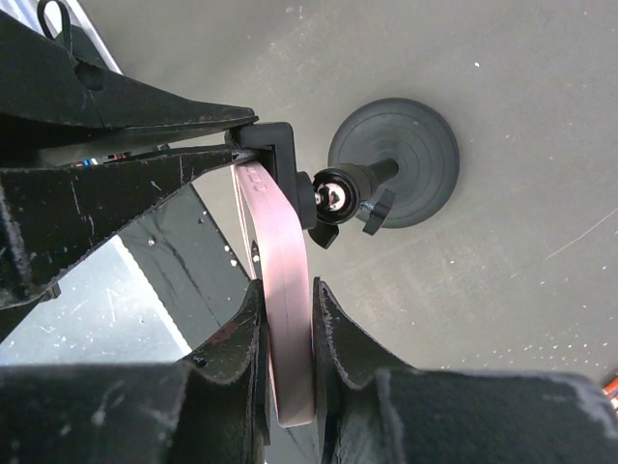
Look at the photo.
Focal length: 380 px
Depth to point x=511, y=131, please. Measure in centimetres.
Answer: About 30.9 centimeters.
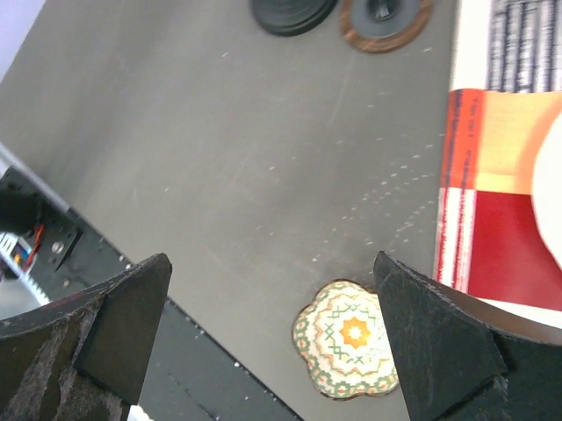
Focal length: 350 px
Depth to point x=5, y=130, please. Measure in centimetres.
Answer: About 57.1 centimeters.
